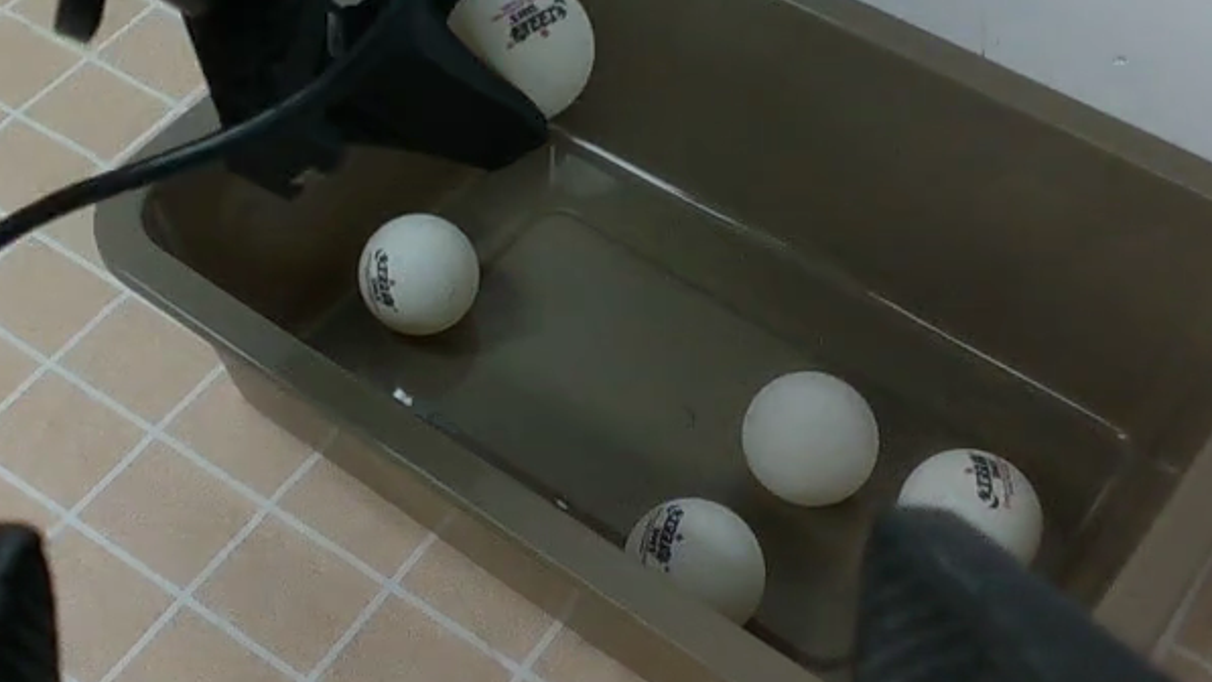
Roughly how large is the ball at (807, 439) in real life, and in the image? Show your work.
Real span ≈ 3.9 cm
Edge pixels: (742, 439), (878, 439)
Span in the image = 878 − 742 = 136 px
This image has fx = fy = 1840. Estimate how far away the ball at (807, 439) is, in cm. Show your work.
Distance = focal length × real span / span in the image = 1840 × 3.9 / 136 = 52.8 cm
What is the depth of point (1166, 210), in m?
0.540
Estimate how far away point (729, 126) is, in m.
0.630
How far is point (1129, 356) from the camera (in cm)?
56.8
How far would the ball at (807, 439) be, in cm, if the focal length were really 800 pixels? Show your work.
Distance = focal length × real span / span in the image = 800 × 3.9 / 136 = 22.9 cm
